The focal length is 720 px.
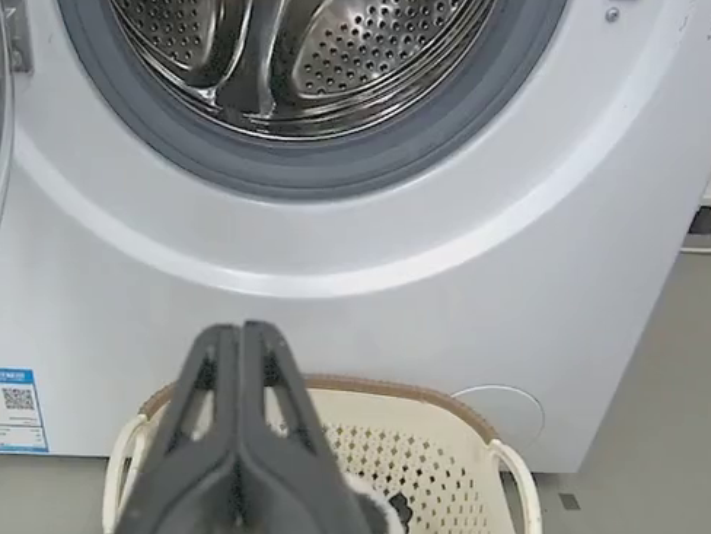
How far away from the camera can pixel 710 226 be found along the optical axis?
4.085 feet

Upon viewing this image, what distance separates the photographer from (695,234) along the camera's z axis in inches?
49.04

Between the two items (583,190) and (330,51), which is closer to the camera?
(583,190)

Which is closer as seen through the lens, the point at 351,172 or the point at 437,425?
the point at 351,172

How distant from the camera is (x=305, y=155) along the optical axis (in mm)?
553

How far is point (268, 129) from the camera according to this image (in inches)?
21.94

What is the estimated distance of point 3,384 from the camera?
60.6 centimetres

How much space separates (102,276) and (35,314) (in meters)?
0.073

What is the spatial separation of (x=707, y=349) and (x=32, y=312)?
845 mm

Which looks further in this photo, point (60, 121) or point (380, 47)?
point (380, 47)

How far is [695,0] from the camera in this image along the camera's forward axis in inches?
19.14

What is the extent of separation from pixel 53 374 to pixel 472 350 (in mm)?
369

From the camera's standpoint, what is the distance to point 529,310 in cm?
61.1

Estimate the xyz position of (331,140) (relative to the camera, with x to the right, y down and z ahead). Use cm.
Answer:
(-2.0, -9.5, 55.2)

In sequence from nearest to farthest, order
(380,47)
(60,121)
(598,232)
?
(60,121), (598,232), (380,47)

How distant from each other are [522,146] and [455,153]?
1.89 inches

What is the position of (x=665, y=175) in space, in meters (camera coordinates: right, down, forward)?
(0.221, -0.065, 0.552)

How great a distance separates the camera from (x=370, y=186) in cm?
55.6

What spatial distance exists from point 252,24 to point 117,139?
0.380 meters

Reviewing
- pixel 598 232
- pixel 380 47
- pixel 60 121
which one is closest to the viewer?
pixel 60 121

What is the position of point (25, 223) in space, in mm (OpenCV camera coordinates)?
(-253, -33, 523)

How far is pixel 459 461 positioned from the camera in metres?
0.617

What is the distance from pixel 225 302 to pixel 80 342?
0.133 m
